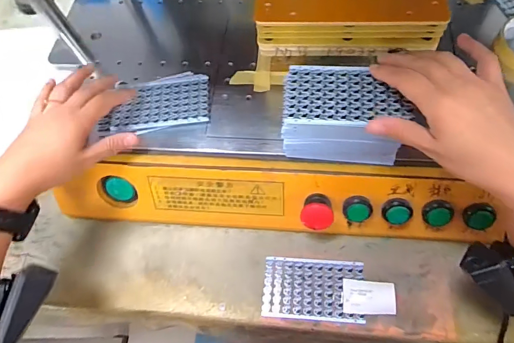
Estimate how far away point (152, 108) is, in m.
0.428
